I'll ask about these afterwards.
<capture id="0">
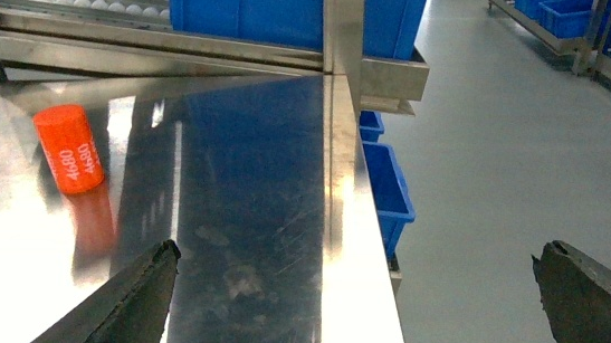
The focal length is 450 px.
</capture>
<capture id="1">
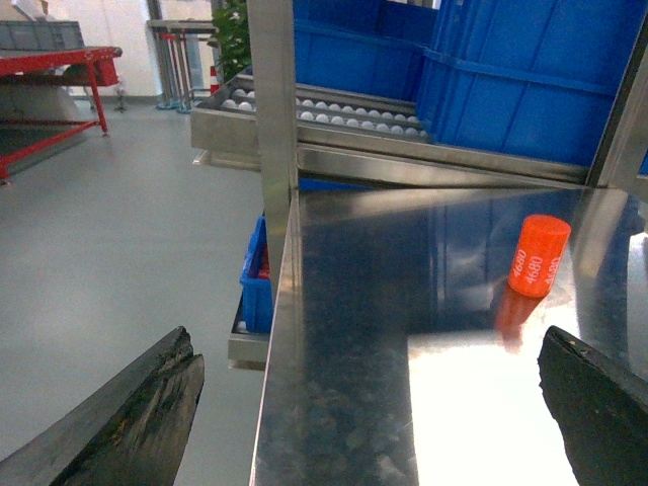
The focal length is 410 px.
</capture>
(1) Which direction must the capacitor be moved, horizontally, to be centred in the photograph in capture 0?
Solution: Right.
